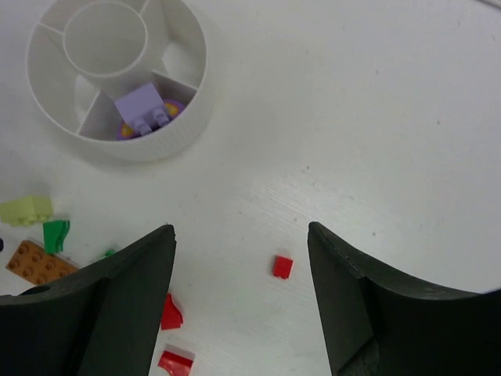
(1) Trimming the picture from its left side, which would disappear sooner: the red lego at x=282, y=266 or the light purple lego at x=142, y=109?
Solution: the light purple lego
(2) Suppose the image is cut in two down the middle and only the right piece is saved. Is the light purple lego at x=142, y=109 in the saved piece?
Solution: no
